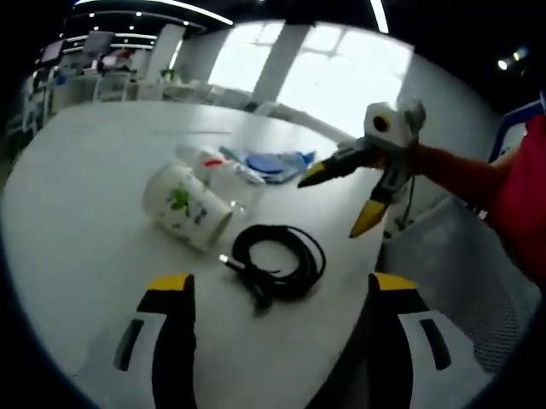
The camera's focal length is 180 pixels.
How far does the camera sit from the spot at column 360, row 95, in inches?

80.3

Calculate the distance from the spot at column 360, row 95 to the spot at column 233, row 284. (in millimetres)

2705

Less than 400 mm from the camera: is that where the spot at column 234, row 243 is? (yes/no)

yes

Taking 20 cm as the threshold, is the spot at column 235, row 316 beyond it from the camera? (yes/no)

no

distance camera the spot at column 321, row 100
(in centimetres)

238.8

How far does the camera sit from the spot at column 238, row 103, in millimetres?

2386

